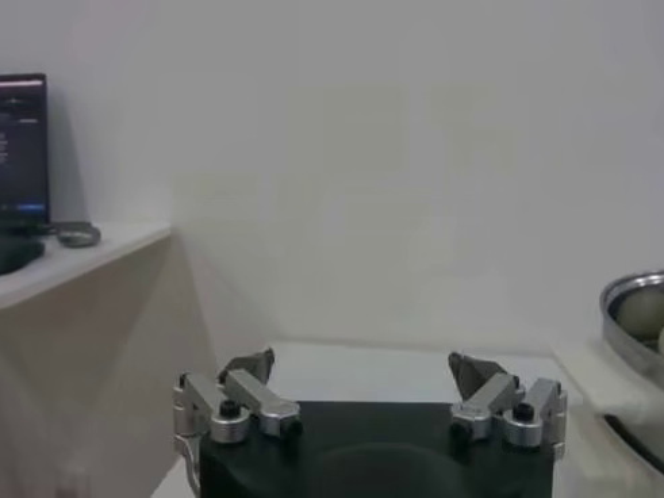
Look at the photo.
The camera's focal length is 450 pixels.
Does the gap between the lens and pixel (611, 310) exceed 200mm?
Yes.
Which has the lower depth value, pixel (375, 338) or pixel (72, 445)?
pixel (375, 338)
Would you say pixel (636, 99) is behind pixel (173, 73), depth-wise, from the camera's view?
No.
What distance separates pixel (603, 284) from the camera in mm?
656
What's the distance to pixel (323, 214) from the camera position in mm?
719
